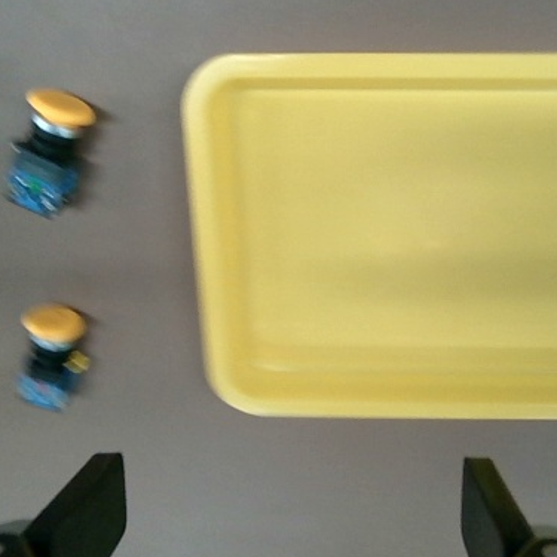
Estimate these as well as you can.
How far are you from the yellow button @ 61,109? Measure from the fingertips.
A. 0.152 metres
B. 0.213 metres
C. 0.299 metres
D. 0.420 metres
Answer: C
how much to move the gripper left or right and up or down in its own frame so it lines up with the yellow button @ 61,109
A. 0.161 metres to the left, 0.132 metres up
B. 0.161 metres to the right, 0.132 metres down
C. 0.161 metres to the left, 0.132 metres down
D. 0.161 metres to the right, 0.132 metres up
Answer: A
